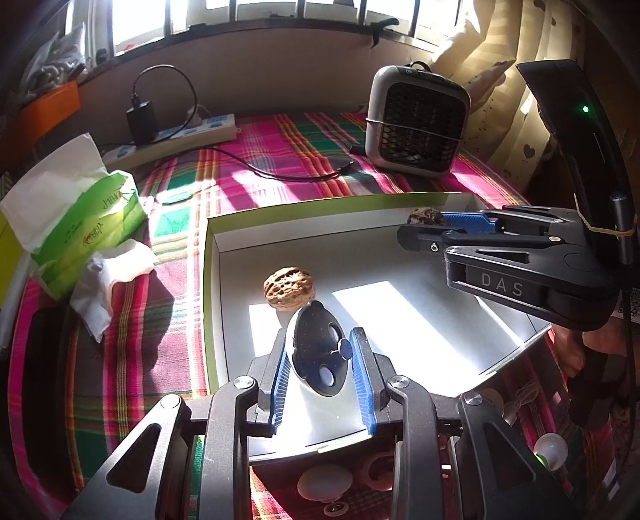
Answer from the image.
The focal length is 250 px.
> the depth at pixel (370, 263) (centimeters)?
17.9 centimeters from the camera.
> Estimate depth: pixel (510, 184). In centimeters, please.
That's 32.6 centimeters.
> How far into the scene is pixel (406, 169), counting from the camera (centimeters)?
Looks like 26.2 centimeters.
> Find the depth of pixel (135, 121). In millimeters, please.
Estimated at 241 millimeters.
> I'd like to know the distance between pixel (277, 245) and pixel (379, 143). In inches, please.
approx 6.7 inches
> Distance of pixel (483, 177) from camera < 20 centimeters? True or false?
False
